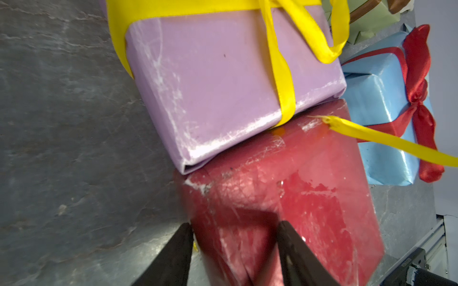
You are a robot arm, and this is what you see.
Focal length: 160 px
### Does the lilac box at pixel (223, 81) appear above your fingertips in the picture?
Yes.

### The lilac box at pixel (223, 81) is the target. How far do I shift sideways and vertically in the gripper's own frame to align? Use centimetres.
Go 0.4 centimetres left and 7.6 centimetres up.

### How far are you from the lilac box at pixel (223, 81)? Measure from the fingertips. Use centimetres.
Around 8.0 centimetres, I'd say.

